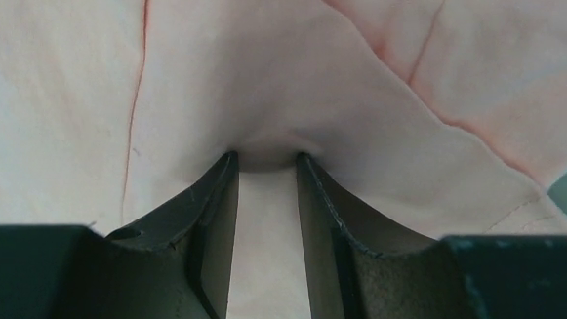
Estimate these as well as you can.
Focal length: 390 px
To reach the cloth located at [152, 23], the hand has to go left.
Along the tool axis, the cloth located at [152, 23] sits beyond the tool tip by 3.6 cm.
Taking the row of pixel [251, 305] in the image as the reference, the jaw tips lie above it.
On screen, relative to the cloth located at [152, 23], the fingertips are lower.
